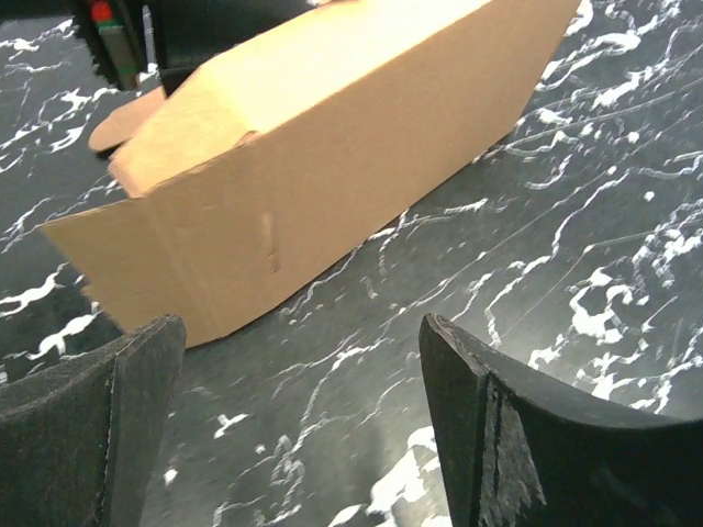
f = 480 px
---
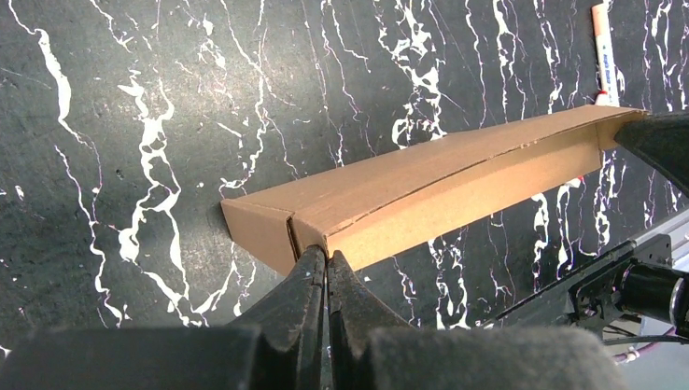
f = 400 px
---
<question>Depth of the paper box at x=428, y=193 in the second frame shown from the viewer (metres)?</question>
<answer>The depth is 0.180 metres.</answer>
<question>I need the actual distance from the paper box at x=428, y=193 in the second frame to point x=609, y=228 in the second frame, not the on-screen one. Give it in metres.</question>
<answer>Straight line: 0.419 metres.</answer>
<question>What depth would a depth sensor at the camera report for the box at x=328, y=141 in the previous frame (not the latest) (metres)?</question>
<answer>It's about 0.171 metres away.</answer>
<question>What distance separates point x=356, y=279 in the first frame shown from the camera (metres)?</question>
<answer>Roughly 0.268 metres.</answer>
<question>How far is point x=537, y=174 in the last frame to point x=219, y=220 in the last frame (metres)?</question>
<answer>They're about 0.196 metres apart.</answer>
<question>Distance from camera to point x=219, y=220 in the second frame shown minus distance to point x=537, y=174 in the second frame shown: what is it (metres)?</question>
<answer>0.058 metres farther.</answer>
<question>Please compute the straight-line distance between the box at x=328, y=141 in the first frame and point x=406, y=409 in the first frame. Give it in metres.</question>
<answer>Roughly 0.136 metres in a straight line.</answer>
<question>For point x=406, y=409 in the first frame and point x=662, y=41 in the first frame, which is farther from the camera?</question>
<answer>Point x=662, y=41 in the first frame is further.</answer>
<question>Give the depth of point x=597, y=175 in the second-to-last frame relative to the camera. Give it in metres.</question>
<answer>Roughly 0.311 metres from the viewpoint.</answer>
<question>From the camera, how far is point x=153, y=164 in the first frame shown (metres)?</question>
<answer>Depth: 0.139 metres.</answer>
